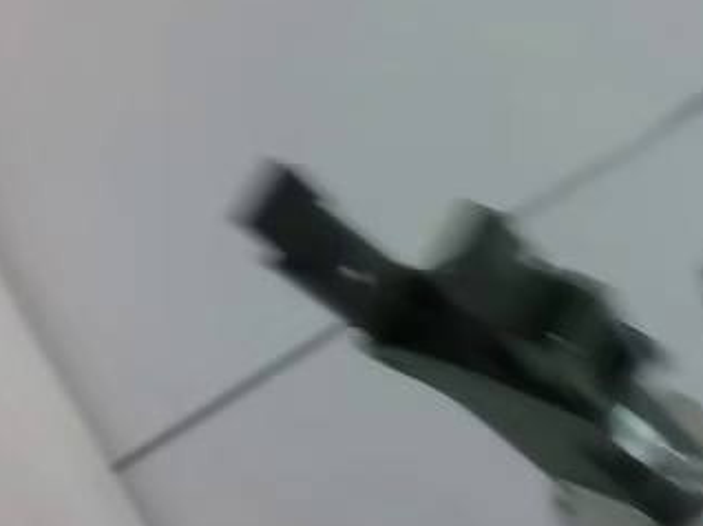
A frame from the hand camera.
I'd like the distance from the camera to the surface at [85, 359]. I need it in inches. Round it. 30
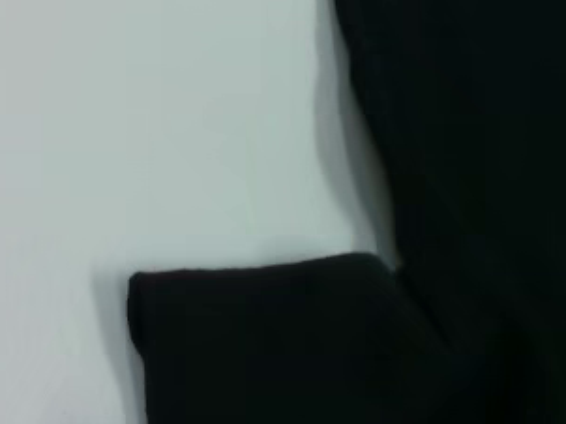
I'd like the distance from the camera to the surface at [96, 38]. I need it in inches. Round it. 11
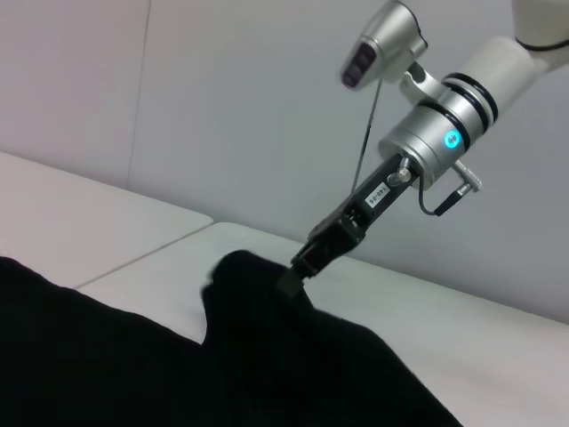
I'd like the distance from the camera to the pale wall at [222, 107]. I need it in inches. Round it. 33
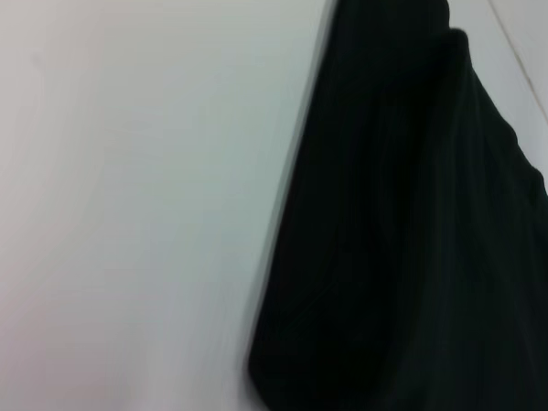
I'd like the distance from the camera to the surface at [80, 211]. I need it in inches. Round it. 6
